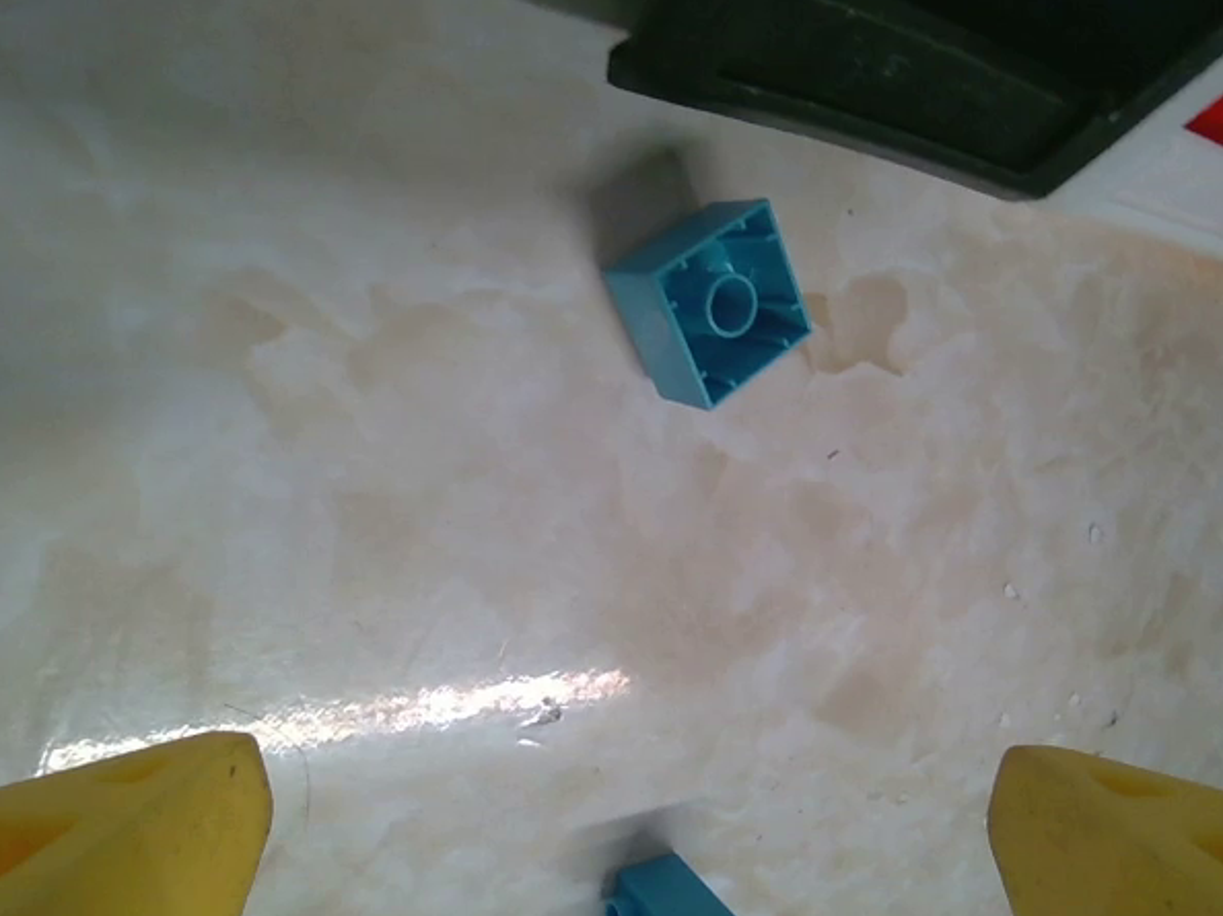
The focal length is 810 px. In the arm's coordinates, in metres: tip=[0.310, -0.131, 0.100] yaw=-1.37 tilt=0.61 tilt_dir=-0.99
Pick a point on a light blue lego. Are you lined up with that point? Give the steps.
Light blue lego: pixel (713, 299)
Spot straight below the gripper: (396, 567)
Error right in the picture ≈ 0.066 m
Error up in the picture ≈ 0.053 m
Picture right, in the arm's axes = (cos(yaw), sin(yaw)) = (cos(-1.37), sin(-1.37)) = (0.199, -0.980)
Picture up, in the arm's axes = (-sin(yaw), cos(yaw)) = (0.980, 0.199)
Move = error right × picture right + error up × picture up = 0.066 × (0.199, -0.980) + 0.053 × (0.980, 0.199) = (0.065, -0.054) m
Goal = tip + move = (0.310, -0.131) + (0.065, -0.054) = (0.375, -0.185) m
Distance to move = √(0.065² + (-0.054)²) = 0.085 m
Lined up (within 0.02 m)? 0.085 ≥ 0.02, so no
